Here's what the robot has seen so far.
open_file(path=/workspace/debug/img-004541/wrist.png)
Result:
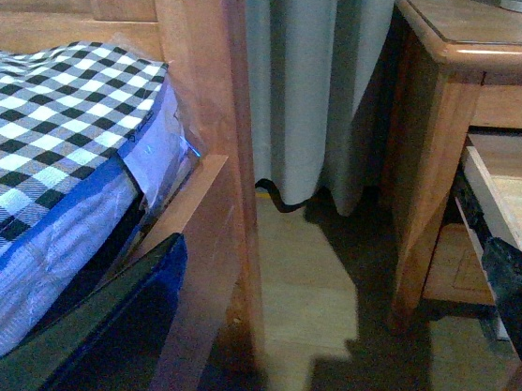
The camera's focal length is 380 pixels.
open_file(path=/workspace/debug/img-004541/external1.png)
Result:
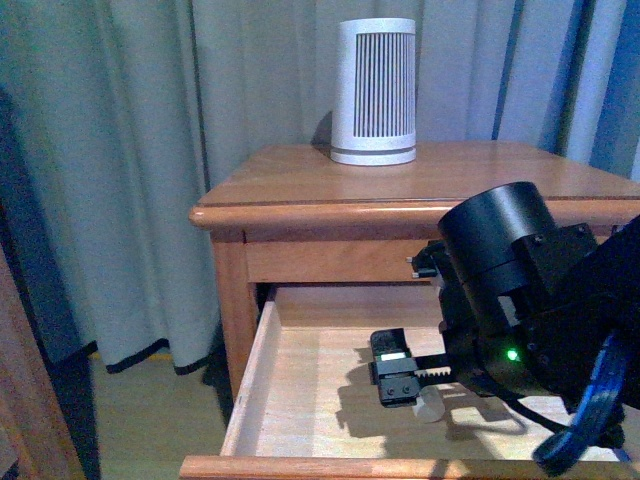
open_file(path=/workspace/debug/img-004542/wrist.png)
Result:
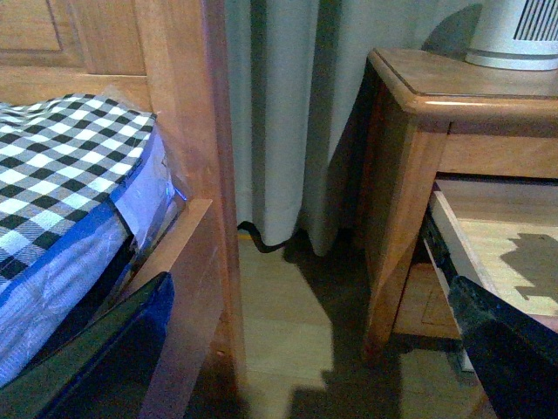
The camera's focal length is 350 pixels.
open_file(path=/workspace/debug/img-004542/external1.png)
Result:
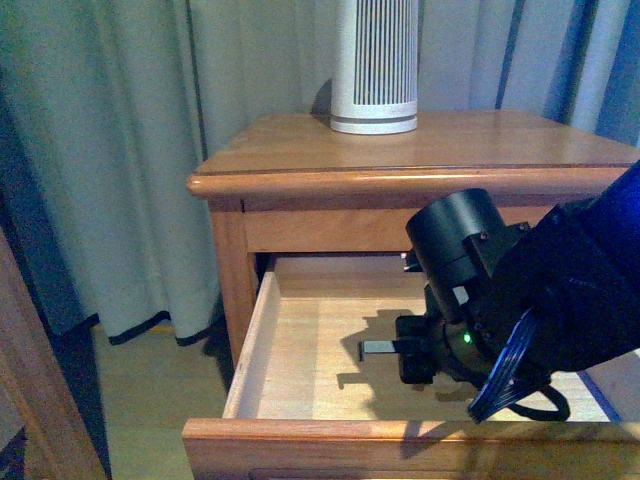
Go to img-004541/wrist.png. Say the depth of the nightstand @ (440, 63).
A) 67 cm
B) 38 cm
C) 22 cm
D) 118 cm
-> B
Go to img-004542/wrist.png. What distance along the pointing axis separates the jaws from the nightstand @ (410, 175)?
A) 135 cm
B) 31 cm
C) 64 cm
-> B
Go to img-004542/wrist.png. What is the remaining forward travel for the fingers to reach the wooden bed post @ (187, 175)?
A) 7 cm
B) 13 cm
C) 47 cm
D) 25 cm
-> D
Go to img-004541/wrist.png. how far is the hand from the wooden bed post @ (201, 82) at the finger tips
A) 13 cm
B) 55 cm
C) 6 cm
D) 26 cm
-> D
